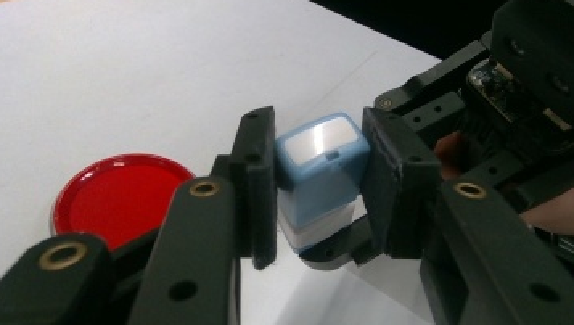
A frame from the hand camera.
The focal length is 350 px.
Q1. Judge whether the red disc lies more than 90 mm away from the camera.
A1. Yes.

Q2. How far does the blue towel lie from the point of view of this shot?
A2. Not in view.

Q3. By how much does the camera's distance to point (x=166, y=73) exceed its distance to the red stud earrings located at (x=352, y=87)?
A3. Can't see any red stud earrings.

